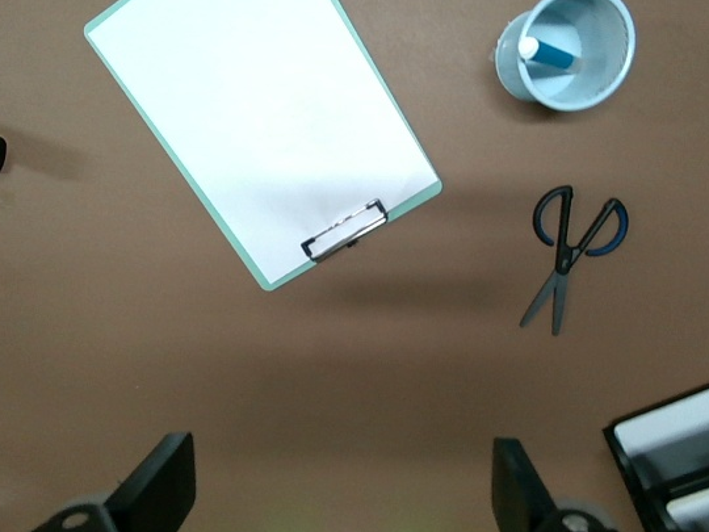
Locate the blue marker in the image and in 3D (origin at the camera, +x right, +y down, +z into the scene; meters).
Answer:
(556, 51), at (0.165, -0.176, 0.406)

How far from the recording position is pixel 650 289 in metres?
0.530

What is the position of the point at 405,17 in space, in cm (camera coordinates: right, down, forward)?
(4.7, -23.2, 47.0)

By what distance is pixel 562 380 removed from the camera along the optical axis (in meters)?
0.568

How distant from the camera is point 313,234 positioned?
0.536m

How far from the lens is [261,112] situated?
503 millimetres

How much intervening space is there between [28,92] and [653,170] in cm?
62.8

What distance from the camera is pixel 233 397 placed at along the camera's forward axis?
1.981 feet

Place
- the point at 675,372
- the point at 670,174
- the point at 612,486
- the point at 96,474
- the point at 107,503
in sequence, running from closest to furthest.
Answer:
the point at 107,503, the point at 670,174, the point at 675,372, the point at 612,486, the point at 96,474

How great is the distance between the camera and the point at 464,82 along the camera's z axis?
0.483m

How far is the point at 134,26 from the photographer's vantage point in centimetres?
48.9

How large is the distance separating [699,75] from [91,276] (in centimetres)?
65.6

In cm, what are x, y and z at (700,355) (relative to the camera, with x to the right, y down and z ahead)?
(38.9, 10.1, 54.8)

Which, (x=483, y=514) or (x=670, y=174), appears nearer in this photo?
(x=670, y=174)

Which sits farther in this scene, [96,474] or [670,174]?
[96,474]

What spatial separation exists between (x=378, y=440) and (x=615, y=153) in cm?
41.4

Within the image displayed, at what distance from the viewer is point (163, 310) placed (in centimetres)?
57.6

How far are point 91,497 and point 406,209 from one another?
54.3 centimetres
